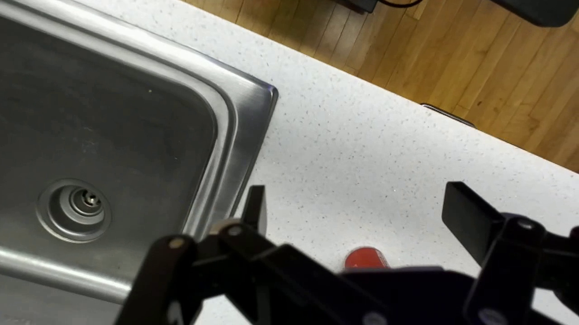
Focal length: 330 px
Measured from the camera, the surface at (102, 118) is 477 mm away.
The real-world distance between the surface at (108, 249) and the red can seen at (365, 259) is approximately 409 mm.
Looking at the surface at (169, 25) and the red can seen at (365, 259), the one further back is the red can seen at (365, 259).
The surface at (516, 183) has a depth from the camera of 431 mm.
Taking depth into account, the surface at (321, 270) and the surface at (2, 189) are 610 mm apart.
